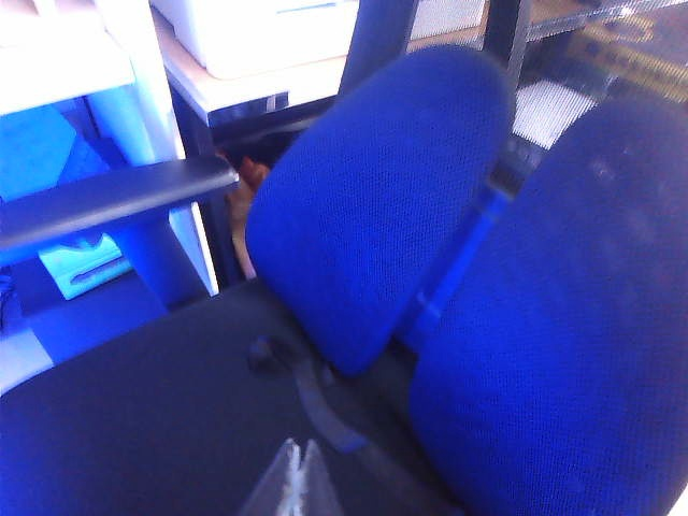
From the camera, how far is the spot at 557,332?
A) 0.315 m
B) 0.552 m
A
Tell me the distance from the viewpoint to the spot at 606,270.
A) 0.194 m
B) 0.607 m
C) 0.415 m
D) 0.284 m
D
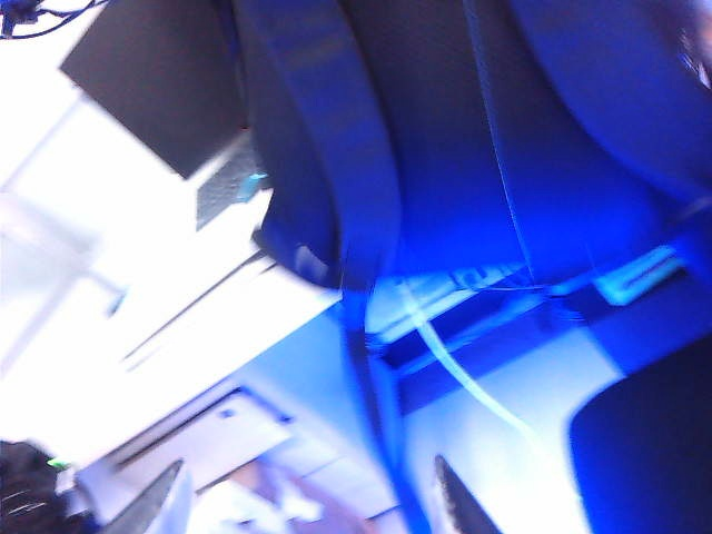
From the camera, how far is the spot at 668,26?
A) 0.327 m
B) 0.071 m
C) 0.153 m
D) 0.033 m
A
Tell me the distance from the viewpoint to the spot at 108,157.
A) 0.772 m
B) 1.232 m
B
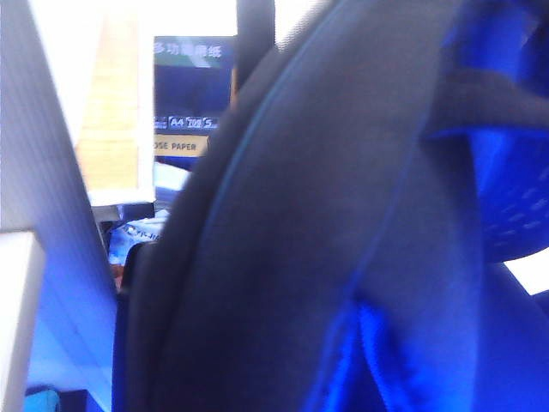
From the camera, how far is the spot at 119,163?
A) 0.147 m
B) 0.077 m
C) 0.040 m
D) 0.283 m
D
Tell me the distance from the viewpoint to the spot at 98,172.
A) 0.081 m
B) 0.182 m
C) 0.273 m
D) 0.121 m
C
